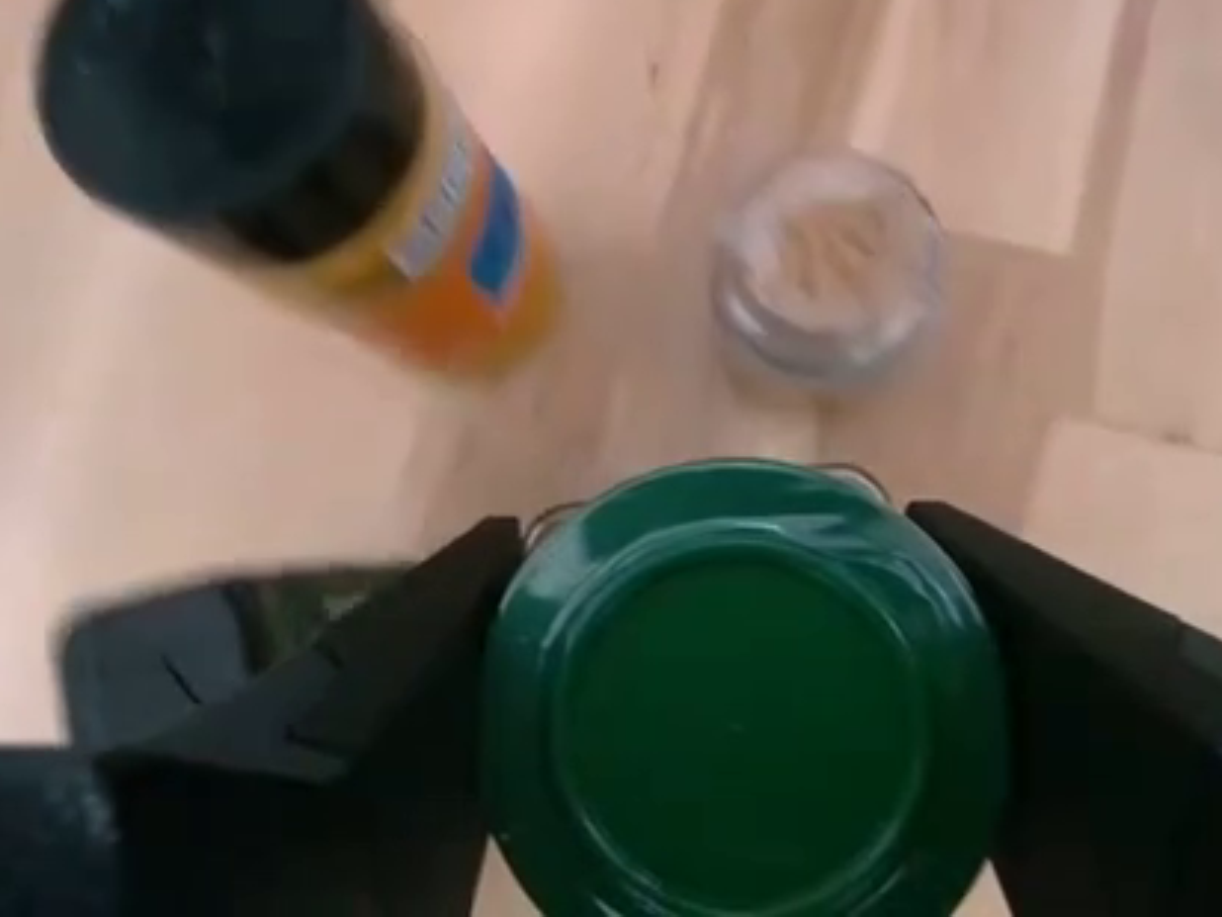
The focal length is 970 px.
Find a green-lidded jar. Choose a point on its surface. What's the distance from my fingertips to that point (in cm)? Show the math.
Where the fingertips would meet: at (710, 561), depth ≈ 11.0 cm
Green-lidded jar: at (742, 719), depth ≈ 7.7 cm
Ahead = object depth − fingertip depth = 7.7 − 11.0 = -3.3 cm
Right of the fingertips ≈ 0.0 cm
Down from the fingertips ≈ 0.7 cm
Distance = √(ahead² + right² + down²) = √((-3.3)² + 0.0² + 0.7²) = 3.4 cm
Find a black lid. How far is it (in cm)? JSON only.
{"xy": [209, 28], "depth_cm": 11.8}
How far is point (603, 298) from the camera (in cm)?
22.2
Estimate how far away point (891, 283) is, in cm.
15.7
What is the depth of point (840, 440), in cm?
21.1
